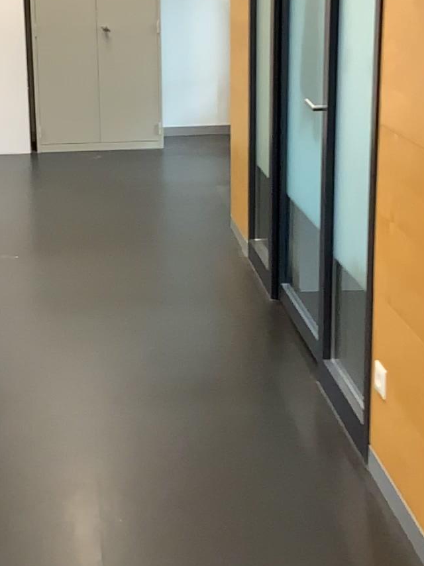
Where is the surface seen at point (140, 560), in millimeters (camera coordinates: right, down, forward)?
(-193, 729, 2885)

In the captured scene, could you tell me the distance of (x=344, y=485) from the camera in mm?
3266

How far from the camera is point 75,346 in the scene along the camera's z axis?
4.29m

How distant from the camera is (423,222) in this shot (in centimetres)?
274

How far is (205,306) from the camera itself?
475 centimetres

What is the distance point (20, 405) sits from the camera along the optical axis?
3758mm

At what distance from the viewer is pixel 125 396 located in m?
3.85

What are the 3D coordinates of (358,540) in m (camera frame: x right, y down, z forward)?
(0.39, 0.69, 2.99)

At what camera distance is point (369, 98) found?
10.4 ft

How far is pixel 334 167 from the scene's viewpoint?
3713 mm

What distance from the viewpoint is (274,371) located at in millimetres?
4075
